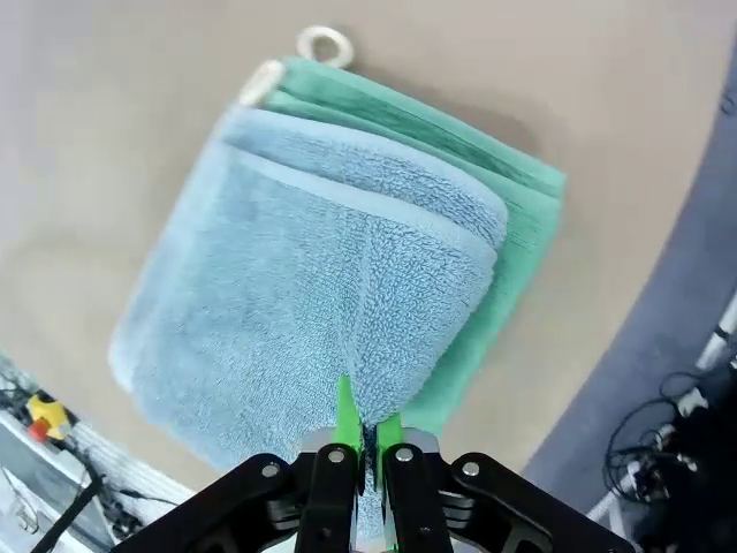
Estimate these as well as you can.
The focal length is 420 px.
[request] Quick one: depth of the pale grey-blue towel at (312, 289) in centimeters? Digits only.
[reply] 16.9
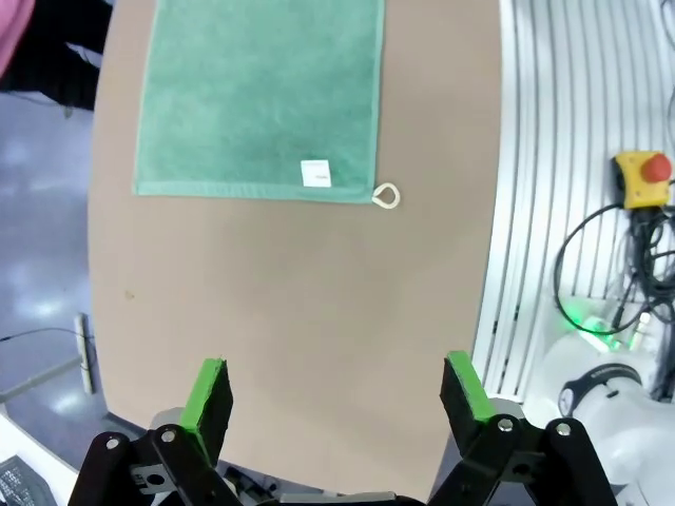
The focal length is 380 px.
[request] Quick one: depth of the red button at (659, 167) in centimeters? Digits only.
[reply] 36.2
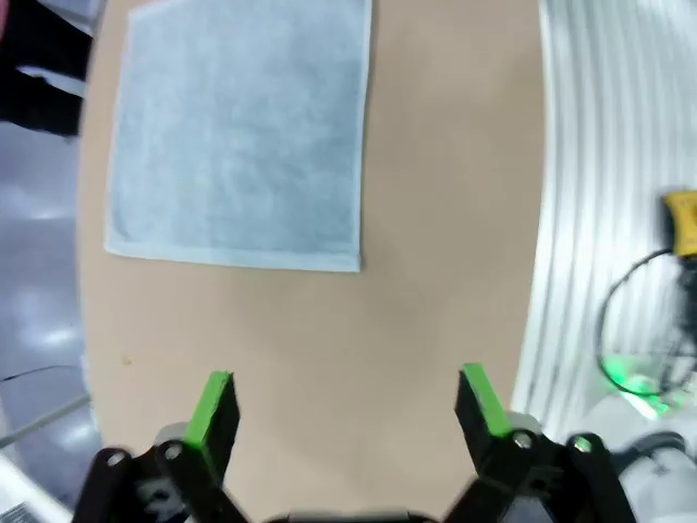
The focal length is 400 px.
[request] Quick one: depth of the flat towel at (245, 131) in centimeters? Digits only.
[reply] 39.5
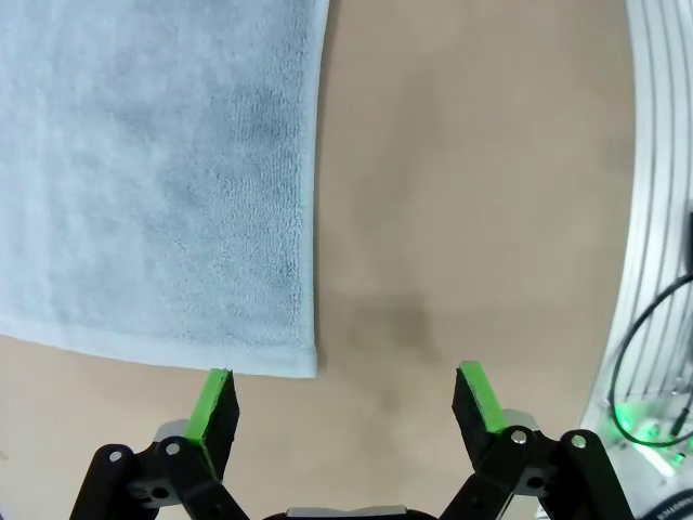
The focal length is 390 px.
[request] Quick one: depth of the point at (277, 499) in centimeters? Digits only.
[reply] 23.1
